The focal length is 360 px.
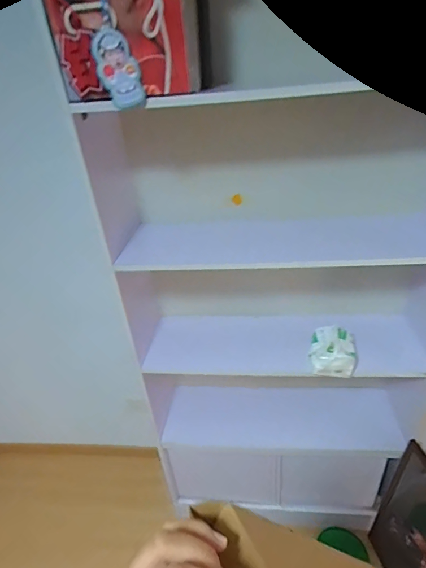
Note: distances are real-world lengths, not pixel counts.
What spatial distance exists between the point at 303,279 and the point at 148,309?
0.487 meters

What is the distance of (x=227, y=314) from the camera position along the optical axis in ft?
3.830

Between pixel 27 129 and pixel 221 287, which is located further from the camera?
pixel 221 287

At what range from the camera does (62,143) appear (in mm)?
661

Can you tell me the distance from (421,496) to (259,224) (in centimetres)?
92.3

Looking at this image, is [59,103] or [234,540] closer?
[234,540]

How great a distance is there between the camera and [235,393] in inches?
50.15

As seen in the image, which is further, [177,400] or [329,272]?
[177,400]

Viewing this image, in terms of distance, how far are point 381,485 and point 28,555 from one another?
70.36 inches

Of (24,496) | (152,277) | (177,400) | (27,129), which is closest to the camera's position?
(27,129)

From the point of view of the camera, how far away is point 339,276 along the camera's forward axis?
3.546 ft

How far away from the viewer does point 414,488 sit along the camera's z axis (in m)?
1.072

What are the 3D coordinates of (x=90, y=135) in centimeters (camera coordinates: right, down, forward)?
(-23.2, -28.2, 67.9)

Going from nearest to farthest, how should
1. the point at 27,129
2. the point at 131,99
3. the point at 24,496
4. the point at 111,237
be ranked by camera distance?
the point at 27,129 → the point at 131,99 → the point at 111,237 → the point at 24,496

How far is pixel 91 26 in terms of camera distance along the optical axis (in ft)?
1.826

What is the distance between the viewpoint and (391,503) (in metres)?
1.148

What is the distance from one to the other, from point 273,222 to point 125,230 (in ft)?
1.269

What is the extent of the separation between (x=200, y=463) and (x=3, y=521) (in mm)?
1404

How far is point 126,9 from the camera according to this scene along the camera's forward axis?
533 millimetres

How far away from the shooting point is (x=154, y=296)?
3.552ft

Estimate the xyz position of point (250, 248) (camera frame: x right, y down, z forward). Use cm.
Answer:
(10.1, -9.8, 98.1)

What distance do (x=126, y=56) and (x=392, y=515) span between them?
1.428 m

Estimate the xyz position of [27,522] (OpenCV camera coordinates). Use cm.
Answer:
(-96.2, 124.0, 186.0)
